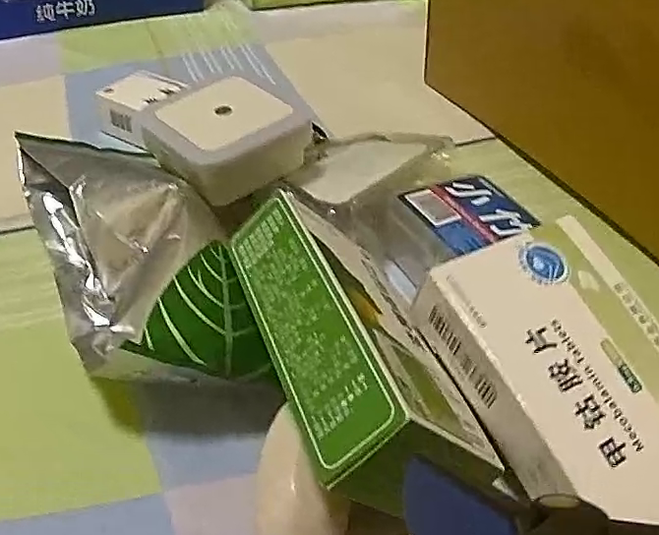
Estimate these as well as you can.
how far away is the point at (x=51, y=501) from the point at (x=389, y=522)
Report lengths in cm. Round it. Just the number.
11
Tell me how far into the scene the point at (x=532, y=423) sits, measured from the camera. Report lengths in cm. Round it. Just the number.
21
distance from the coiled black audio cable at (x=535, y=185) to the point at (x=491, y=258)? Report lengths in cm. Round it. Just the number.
Not in frame
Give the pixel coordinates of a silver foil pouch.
(x=114, y=253)
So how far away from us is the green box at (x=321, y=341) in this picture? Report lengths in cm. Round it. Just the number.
21
